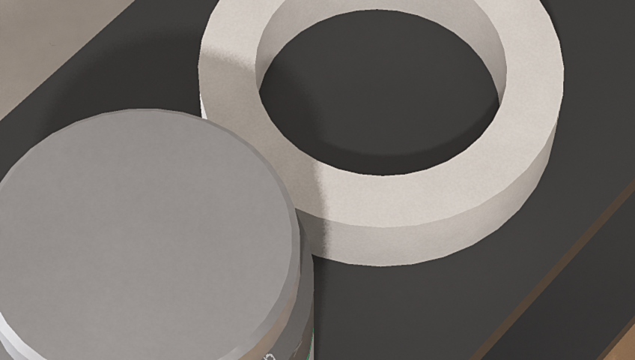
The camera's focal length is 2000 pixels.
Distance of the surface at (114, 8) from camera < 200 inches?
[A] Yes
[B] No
[A] Yes
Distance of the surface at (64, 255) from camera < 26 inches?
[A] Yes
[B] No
[A] Yes
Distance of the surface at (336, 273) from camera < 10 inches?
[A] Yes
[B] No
[B] No
